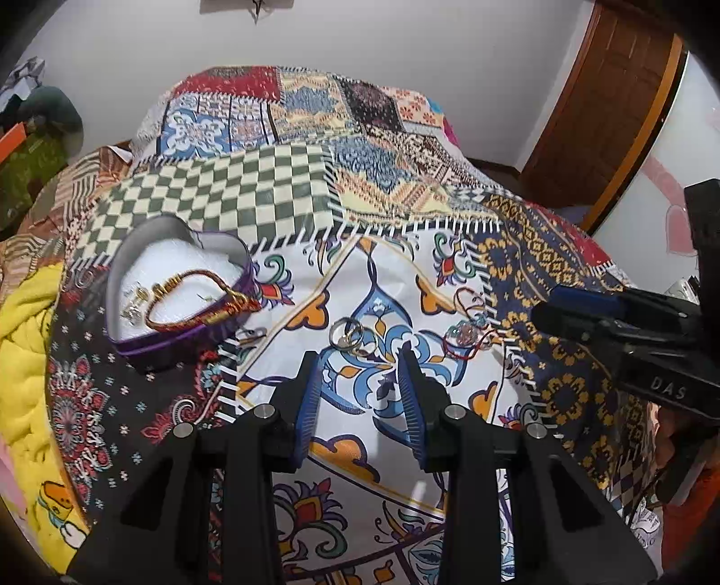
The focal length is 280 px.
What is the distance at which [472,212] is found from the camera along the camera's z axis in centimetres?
24.6

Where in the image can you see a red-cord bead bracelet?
(464, 338)

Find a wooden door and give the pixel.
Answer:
(608, 113)

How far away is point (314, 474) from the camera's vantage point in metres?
0.112

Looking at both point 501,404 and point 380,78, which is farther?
point 380,78

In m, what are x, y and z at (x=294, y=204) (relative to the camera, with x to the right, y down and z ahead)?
(-0.051, -0.064, 0.198)

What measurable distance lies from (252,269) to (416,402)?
0.119 meters

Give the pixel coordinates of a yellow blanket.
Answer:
(23,360)

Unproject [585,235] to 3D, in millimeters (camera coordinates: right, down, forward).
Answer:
(308, -75, 282)

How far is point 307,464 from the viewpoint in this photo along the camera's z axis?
11.4 centimetres

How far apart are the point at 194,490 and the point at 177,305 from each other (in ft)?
0.356

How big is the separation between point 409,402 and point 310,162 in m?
0.207

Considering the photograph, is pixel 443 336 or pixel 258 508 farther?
pixel 443 336

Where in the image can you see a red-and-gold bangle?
[194,302]

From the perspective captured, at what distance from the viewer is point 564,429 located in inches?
5.71

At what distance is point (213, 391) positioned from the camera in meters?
0.127

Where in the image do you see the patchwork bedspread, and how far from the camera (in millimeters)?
(279, 189), 200 millimeters

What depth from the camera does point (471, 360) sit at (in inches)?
6.92

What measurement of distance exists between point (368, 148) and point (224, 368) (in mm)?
257

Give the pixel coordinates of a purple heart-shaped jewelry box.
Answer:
[135,270]

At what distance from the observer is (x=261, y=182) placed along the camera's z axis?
0.204m

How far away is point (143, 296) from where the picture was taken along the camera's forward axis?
127 mm

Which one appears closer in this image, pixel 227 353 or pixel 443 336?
pixel 227 353
